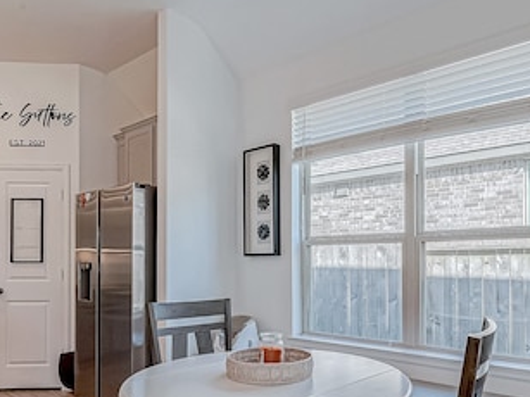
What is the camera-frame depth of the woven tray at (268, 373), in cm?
173.9
